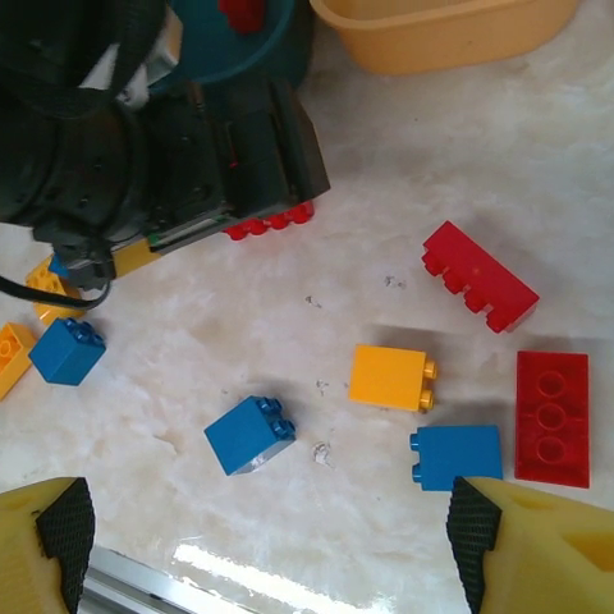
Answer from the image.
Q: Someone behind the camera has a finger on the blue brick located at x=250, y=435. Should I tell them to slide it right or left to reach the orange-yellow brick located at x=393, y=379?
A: right
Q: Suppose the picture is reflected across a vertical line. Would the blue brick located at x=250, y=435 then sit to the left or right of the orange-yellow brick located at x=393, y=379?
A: right
